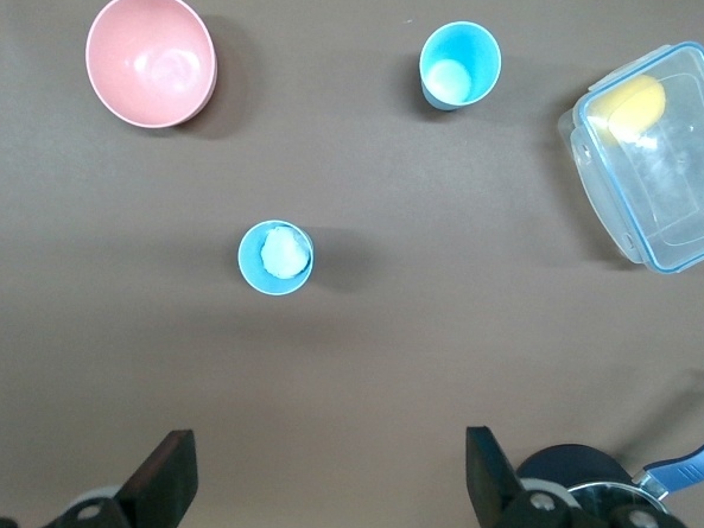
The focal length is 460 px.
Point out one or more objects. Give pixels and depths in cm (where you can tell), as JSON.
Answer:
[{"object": "pink bowl", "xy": [151, 58], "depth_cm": 51.3}, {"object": "clear container", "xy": [679, 217]}]

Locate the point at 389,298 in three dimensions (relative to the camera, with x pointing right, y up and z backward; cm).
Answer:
(4.6, -4.2, -55.4)

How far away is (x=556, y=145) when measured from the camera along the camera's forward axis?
1.700 ft

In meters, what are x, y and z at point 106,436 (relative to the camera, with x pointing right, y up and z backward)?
(-0.321, -0.225, -0.603)

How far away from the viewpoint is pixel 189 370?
0.582m

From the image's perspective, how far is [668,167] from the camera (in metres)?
0.457

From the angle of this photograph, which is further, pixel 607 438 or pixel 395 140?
pixel 607 438

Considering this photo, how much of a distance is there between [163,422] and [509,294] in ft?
1.533

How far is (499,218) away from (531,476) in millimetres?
313

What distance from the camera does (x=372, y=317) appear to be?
559mm

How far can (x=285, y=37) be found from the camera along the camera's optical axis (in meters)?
0.517

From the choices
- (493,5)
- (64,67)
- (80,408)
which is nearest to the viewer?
(493,5)

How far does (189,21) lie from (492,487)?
0.526 m

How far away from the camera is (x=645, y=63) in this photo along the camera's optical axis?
0.433m

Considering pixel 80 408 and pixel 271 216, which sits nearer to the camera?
pixel 271 216

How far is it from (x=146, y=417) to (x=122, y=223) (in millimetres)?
250

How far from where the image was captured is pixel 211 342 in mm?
575

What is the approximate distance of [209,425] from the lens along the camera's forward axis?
0.591m
